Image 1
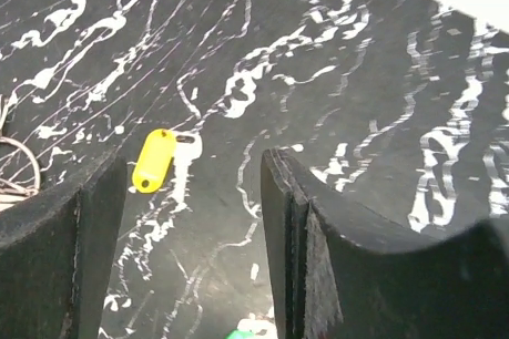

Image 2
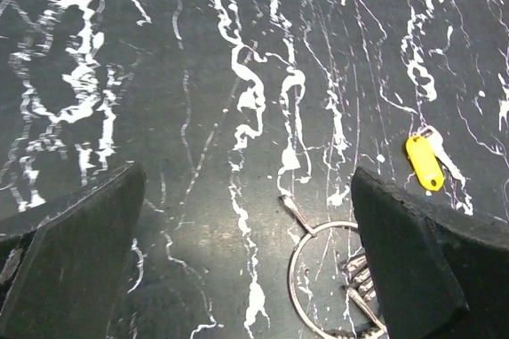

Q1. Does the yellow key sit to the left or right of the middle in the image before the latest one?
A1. left

